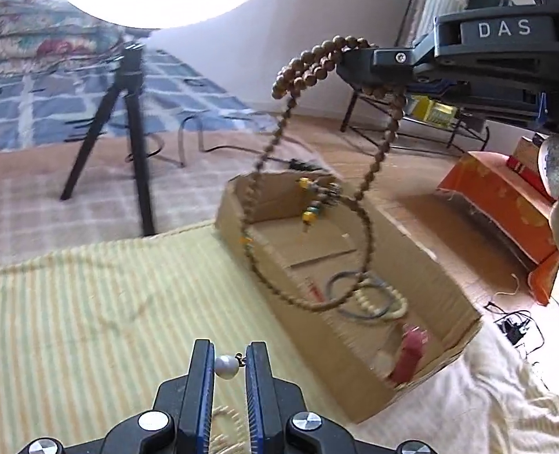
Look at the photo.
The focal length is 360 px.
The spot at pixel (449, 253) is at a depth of 128cm.
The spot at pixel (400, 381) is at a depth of 24cm.
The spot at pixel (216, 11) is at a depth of 30cm.
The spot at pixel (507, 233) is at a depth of 143cm.
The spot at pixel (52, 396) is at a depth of 19cm.
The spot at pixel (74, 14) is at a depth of 77cm.
